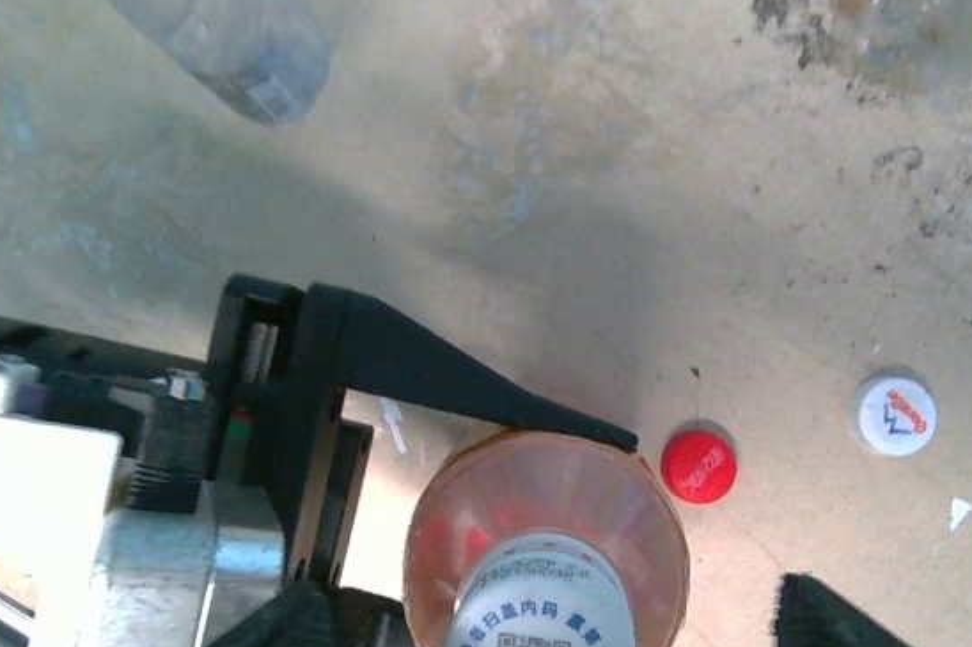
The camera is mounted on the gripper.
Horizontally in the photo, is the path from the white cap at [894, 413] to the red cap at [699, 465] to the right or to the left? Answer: left
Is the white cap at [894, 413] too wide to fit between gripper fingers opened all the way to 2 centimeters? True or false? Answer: true
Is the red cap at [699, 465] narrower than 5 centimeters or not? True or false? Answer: true
